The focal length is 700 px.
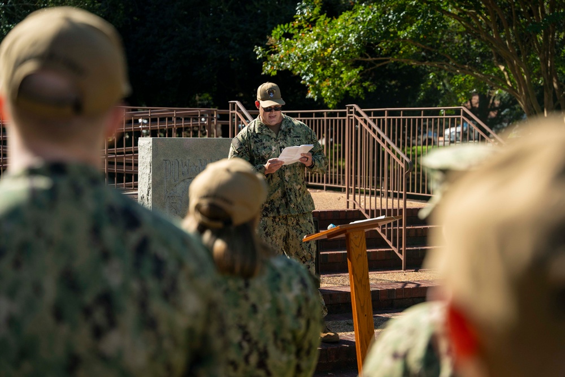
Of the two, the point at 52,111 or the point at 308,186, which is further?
the point at 308,186

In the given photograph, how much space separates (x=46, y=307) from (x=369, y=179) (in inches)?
345

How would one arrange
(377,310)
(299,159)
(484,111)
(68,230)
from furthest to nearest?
(484,111) > (377,310) > (299,159) > (68,230)

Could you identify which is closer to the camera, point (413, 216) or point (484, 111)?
point (413, 216)

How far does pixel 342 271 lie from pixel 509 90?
5493mm

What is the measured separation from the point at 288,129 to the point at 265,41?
13.6m

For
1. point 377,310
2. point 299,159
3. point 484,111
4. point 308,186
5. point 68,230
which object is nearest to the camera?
point 68,230

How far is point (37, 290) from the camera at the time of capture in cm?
112

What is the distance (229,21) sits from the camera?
19.2 meters

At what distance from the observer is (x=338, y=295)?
7.14 metres

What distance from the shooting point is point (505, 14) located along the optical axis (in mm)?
12039

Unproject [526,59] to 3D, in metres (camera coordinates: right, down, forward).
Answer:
(4.05, -2.14, 11.59)

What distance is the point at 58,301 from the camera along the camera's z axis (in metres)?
1.12

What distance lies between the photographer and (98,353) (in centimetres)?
113

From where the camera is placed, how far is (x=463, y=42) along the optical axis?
15688 millimetres

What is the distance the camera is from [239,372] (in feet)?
6.73

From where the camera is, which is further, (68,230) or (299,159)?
(299,159)

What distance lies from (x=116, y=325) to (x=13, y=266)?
0.62 feet

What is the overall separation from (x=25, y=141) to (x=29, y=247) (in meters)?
0.19

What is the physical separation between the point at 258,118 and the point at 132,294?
4876 millimetres

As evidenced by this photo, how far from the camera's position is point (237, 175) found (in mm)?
2014

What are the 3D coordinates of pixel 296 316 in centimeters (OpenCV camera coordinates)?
(4, 38, 208)

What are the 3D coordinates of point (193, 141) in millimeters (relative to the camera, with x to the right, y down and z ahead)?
(-959, -506, 7520)
